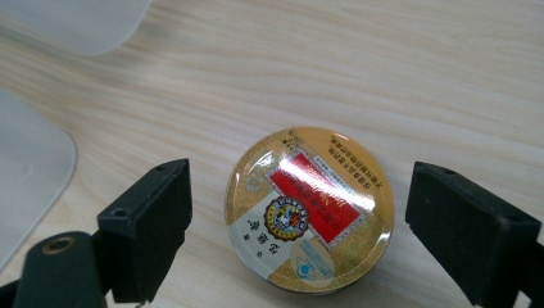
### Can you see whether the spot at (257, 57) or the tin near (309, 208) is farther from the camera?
the spot at (257, 57)

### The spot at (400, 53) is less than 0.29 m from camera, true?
yes

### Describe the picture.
A round gold tin with a red and white label sits on a pale wood-grain surface between two black gripper fingers, with translucent white plastic items at the upper left.

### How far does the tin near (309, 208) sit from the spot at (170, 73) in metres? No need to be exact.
0.12 m

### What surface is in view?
A pale wood-grain surface

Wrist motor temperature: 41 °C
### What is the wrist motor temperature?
41 °C

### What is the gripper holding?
Nothing; its fingers are open

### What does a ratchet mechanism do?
It allows motion in one direction while blocking it in the other.

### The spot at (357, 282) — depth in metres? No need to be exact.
0.12 m

